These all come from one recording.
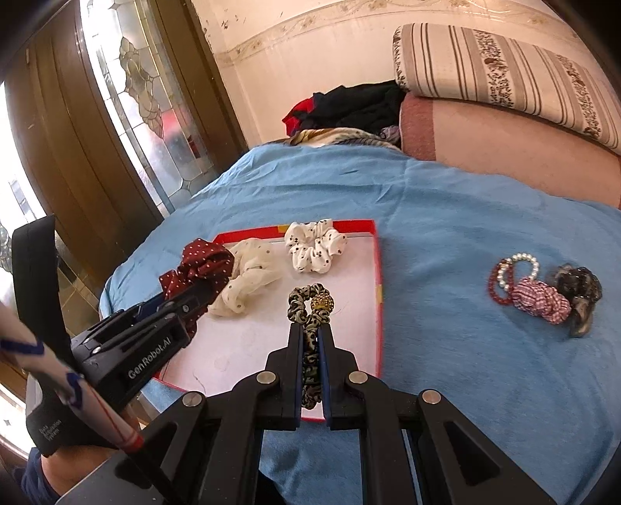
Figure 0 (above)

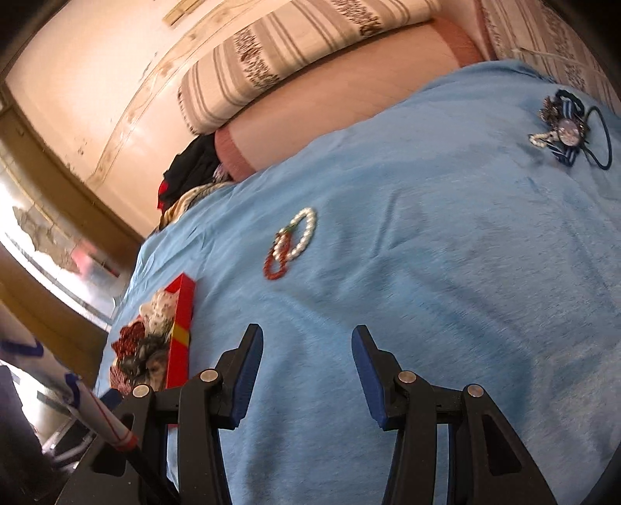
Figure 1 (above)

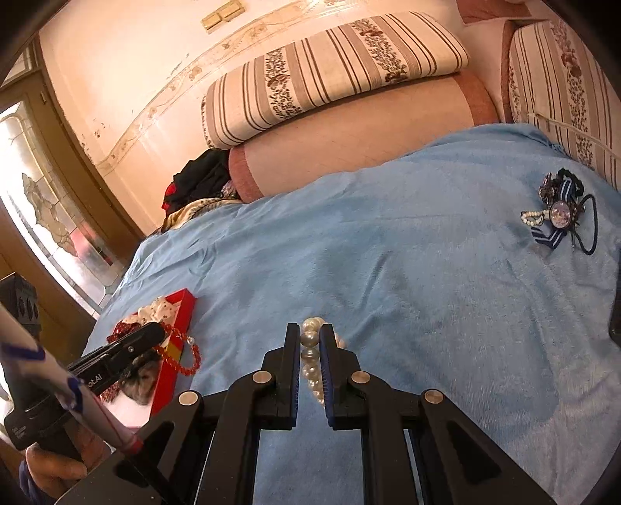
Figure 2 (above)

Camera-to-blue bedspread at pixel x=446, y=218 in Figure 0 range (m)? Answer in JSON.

{"answer_m": 0.333}

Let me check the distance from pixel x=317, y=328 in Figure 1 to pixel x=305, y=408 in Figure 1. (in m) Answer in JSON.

{"answer_m": 0.070}

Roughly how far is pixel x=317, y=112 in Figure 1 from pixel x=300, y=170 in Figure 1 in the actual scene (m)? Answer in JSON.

{"answer_m": 0.216}

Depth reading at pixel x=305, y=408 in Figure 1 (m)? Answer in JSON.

{"answer_m": 0.161}

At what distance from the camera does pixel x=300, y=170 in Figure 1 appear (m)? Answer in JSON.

{"answer_m": 0.411}

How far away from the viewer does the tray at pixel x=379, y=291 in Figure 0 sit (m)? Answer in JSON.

{"answer_m": 0.243}

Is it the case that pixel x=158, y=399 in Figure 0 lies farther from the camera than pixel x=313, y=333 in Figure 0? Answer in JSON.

{"answer": true}

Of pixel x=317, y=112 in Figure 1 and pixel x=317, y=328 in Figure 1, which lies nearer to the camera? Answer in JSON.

{"answer": "pixel x=317, y=328 in Figure 1"}

